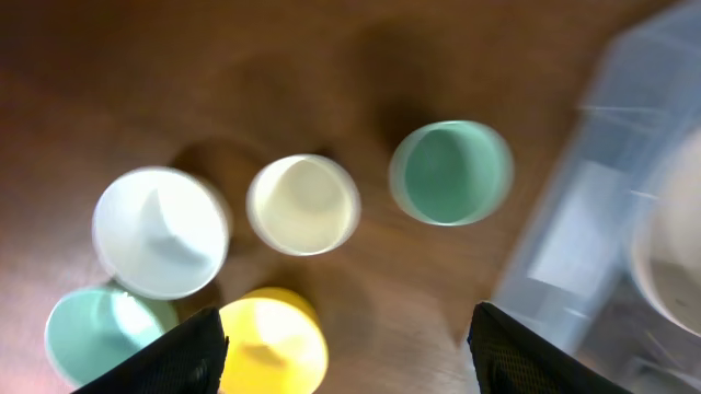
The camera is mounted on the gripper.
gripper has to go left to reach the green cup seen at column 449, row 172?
Nope
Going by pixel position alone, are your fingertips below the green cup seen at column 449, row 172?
Yep.
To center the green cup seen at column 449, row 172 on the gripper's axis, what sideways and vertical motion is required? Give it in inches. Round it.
It's 4in to the right and 2in down in the gripper's frame.
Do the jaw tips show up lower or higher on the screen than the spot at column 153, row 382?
In the 2D image, the jaw tips appear higher than the spot at column 153, row 382.
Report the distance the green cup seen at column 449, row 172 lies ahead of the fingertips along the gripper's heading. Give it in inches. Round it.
Something like 9in.
